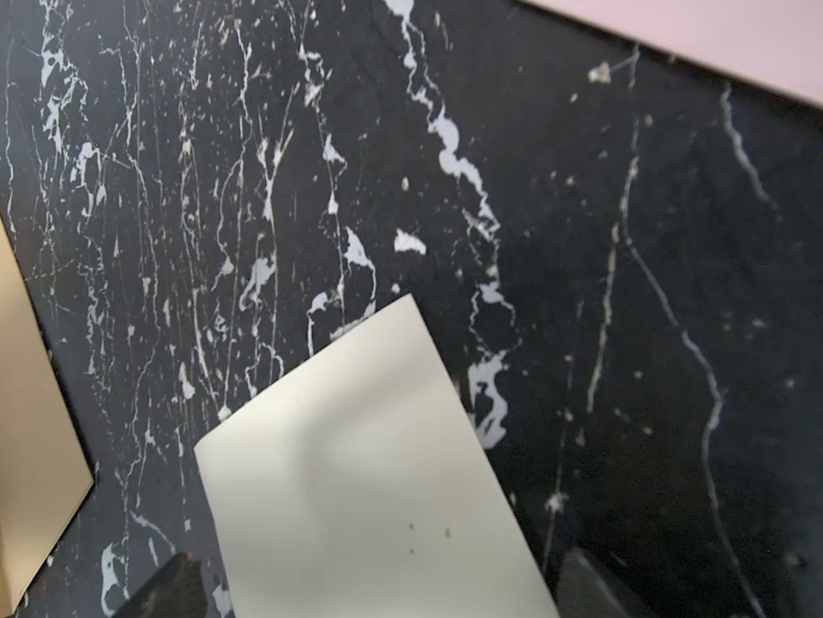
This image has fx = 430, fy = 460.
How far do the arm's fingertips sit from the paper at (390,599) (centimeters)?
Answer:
roughly 3.1 cm
